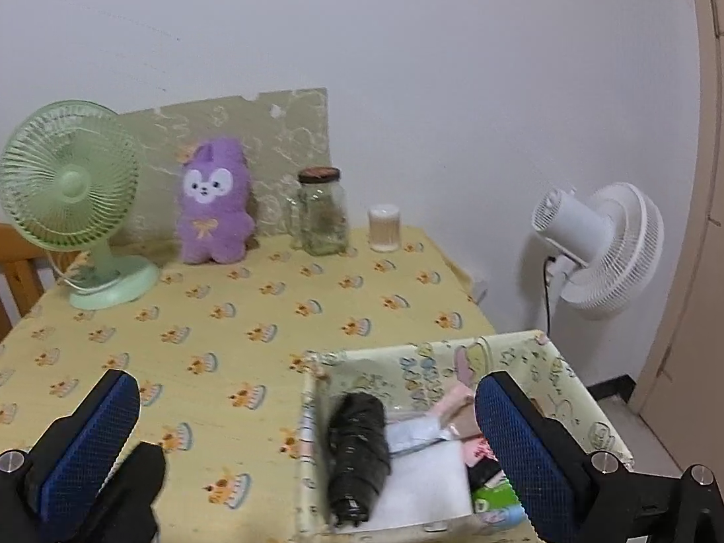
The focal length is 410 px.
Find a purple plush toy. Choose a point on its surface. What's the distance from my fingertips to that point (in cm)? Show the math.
Where the fingertips would meet: at (309, 371), depth ≈ 12.9 cm
Purple plush toy: at (215, 225), depth ≈ 67.9 cm
Forward = object depth − fingertip depth = 67.9 − 12.9 = 55.0 cm
Right of the fingertips ≈ -15.4 cm
Down from the fingertips ≈ -9.3 cm
Total distance = √(forward² + right² + down²) = √(55.0² + (-15.4)² + (-9.3)²) = 57.9 cm
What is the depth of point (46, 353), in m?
0.474
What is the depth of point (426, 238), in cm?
72.9
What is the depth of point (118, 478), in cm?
8.7
